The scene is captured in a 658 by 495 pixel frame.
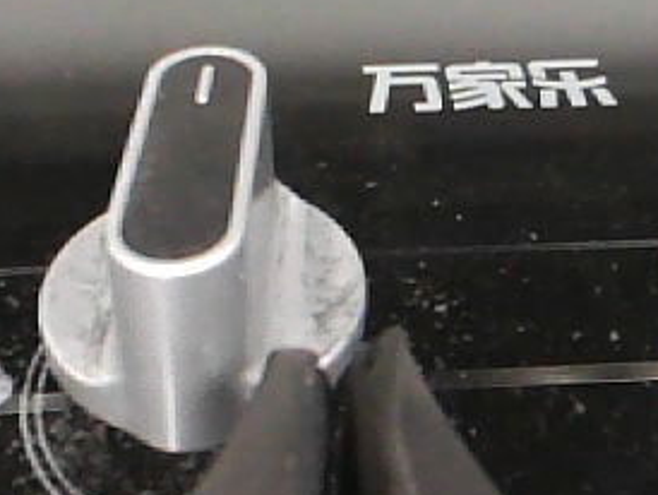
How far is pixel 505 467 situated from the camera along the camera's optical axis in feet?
0.539

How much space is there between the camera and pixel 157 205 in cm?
13.7

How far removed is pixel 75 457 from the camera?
16.5cm

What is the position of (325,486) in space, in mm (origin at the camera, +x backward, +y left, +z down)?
(-91, 0, 18)

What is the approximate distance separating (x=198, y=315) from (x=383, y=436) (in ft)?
0.161

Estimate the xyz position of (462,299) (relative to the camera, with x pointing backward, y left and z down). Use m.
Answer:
(-0.187, -0.021, 0.008)

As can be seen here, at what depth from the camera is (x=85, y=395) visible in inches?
5.86

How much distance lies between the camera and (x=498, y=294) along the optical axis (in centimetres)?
18.8

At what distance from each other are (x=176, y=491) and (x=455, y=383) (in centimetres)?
4.2

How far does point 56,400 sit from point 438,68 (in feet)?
0.341

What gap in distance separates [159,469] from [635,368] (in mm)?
70

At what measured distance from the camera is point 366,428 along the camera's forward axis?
0.092m

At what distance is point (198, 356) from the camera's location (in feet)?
0.453

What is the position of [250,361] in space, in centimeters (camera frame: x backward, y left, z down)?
(-14.4, 0.9, 1.3)

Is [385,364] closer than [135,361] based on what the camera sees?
Yes

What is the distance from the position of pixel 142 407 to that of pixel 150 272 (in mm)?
22

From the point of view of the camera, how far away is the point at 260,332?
14.6 cm

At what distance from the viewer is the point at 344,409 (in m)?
0.102

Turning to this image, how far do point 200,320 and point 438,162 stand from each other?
0.288ft
